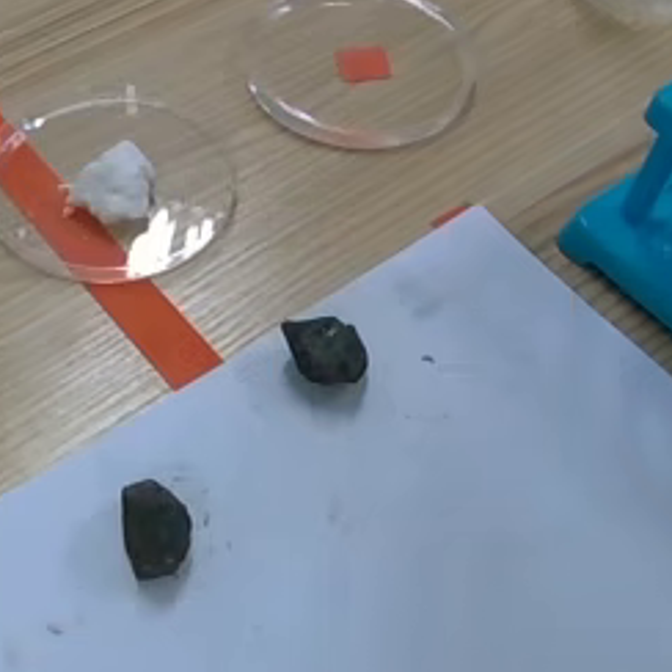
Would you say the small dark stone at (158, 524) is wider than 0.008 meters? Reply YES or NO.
YES

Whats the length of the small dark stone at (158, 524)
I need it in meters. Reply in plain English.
End to end, the small dark stone at (158, 524) spans about 0.027 meters.

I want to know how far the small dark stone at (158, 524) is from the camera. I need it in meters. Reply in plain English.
The depth of the small dark stone at (158, 524) is 0.299 meters.

